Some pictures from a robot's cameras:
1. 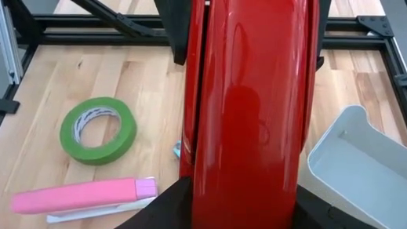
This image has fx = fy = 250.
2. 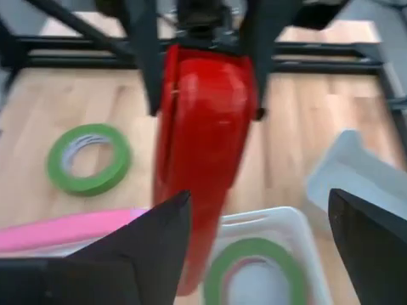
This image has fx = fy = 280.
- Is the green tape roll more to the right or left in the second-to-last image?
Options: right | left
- left
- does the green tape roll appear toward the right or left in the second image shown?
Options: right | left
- left
